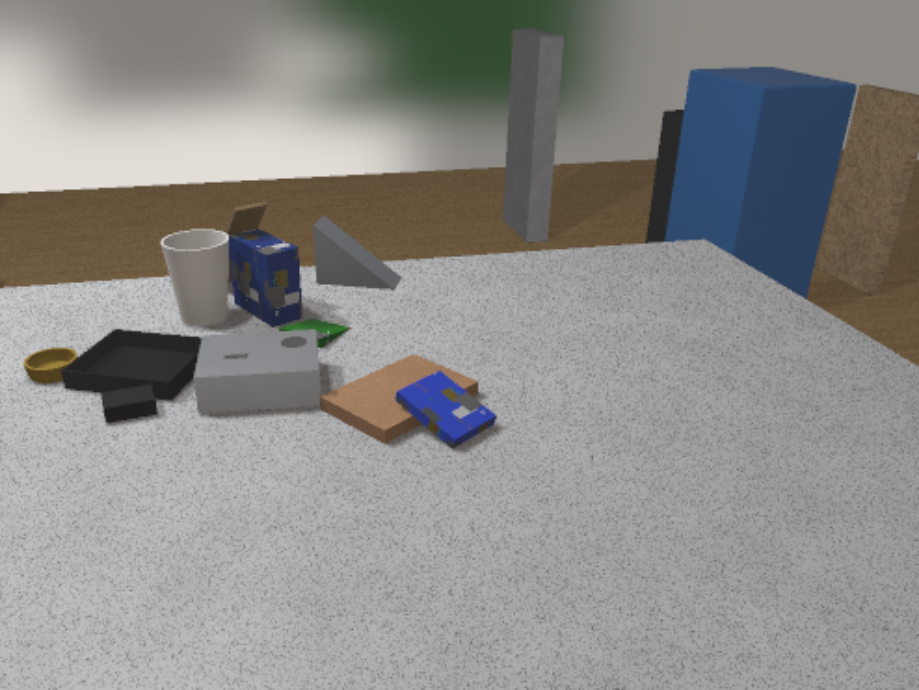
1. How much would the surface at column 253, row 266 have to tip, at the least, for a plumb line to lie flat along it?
0 degrees.
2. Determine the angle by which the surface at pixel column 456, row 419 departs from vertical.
73 degrees.
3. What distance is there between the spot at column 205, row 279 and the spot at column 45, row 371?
19 cm.
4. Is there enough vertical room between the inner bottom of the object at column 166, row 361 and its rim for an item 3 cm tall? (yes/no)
No.
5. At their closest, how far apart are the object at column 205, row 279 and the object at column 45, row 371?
13 cm.
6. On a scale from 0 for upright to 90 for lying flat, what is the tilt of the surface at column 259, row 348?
90 degrees.
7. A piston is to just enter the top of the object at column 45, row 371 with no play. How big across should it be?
4 cm.
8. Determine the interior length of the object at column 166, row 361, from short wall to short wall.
11 cm.
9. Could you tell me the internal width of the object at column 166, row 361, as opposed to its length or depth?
9 cm.
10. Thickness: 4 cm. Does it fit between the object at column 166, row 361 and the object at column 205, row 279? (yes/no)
Yes.
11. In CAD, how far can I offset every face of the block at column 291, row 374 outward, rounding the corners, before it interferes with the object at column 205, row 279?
11 cm.
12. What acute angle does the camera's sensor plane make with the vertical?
25 degrees.
